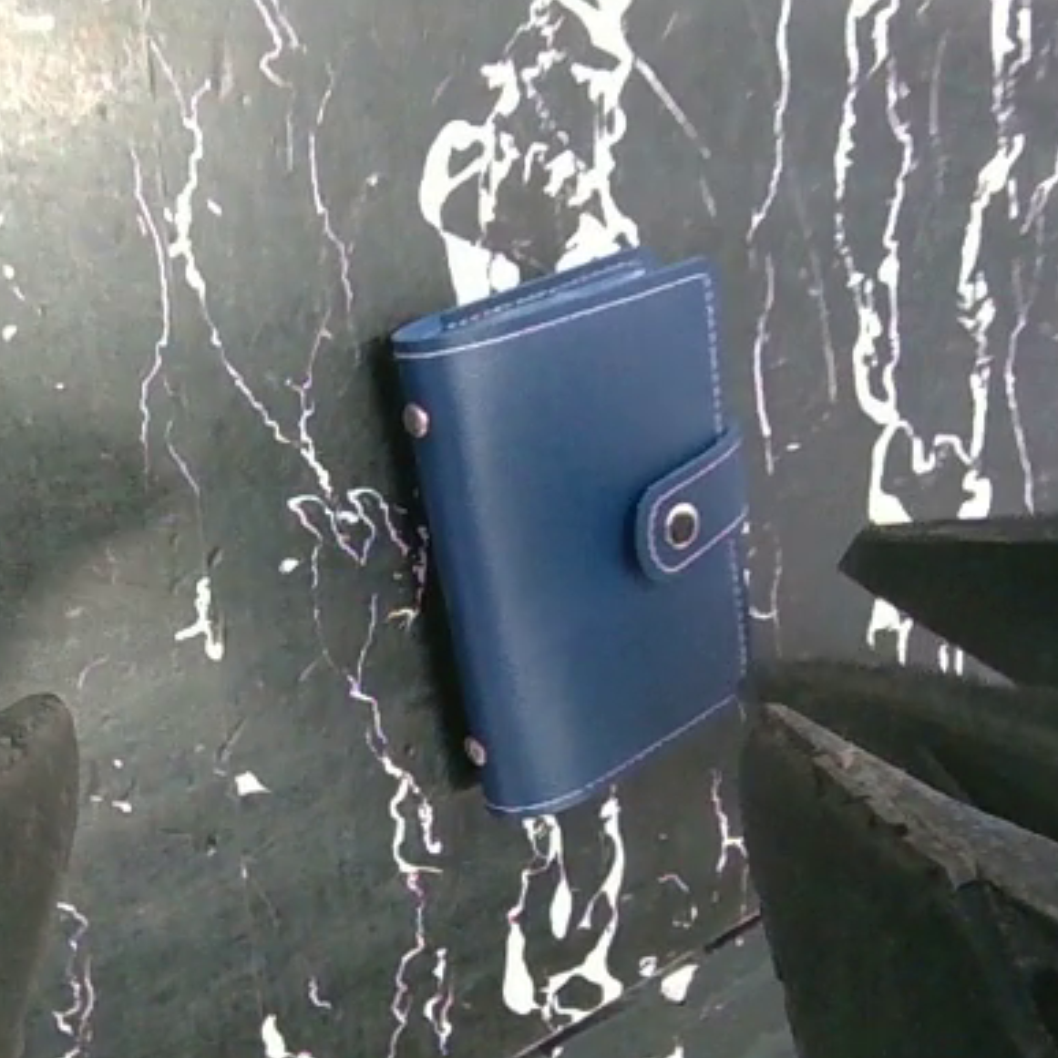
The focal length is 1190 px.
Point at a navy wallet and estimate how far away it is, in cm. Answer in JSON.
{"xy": [575, 444], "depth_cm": 23.3}
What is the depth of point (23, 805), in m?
0.130
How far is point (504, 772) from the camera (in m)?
0.247
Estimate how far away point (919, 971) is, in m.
0.095
